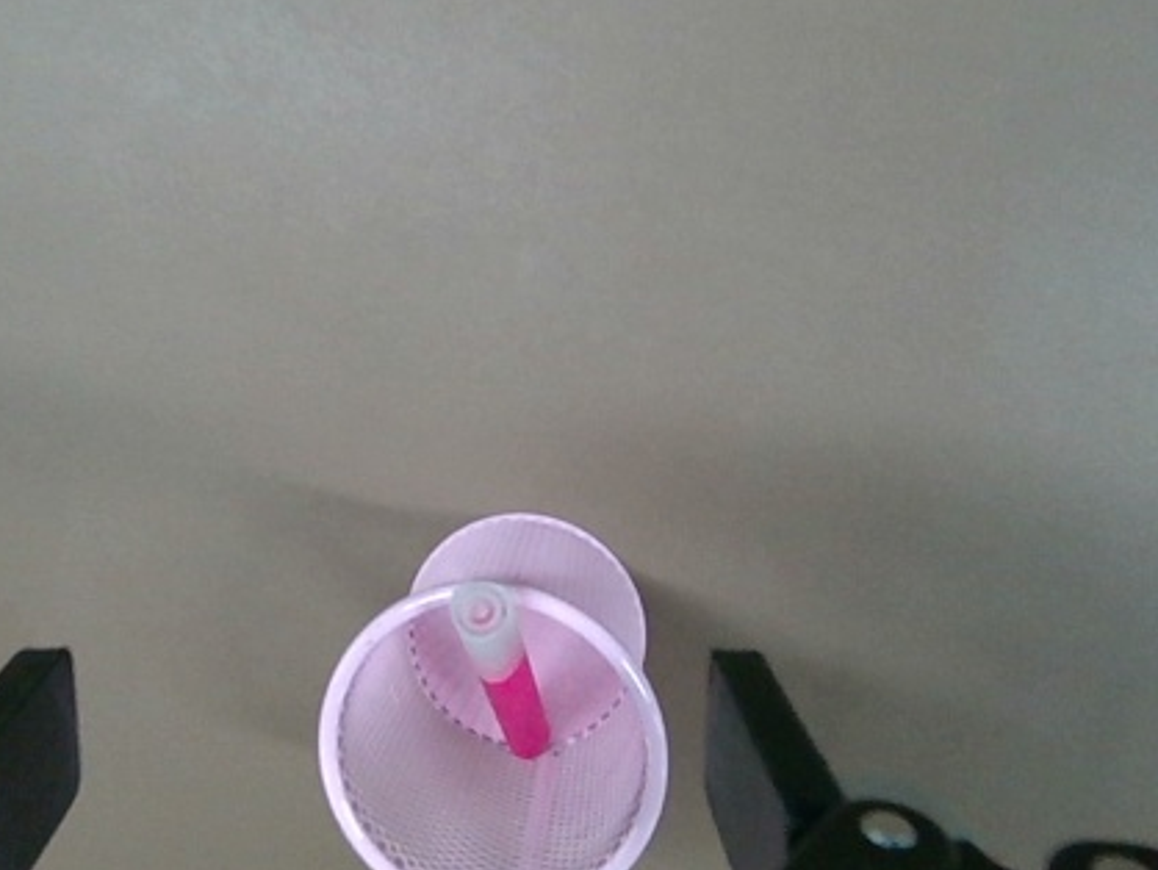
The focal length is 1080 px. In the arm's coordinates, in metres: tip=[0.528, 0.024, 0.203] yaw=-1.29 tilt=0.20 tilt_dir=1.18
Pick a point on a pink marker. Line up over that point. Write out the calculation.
Pink marker: at (486, 616)
Spot straight below the gripper: (486, 576)
Gap right in the picture ≈ 0.001 m
Gap up in the picture ≈ -0.008 m
Picture right, in the arm's axes = (cos(yaw), sin(yaw)) = (cos(-1.29), sin(-1.29)) = (0.277, -0.961)
Picture up, in the arm's axes = (-sin(yaw), cos(yaw)) = (0.961, 0.277)
Move = gap right × picture right + gap up × picture up = 0.001 × (0.277, -0.961) + (-0.008) × (0.961, 0.277) = (-0.007, -0.003) m
Goal = tip + move = (0.528, 0.024) + (-0.007, -0.003) = (0.521, 0.021) m
Distance to move = √((-0.007)² + (-0.003)²) = 0.008 m
Lined up before moving (within 0.02 m)? 0.008 < 0.02, so yes
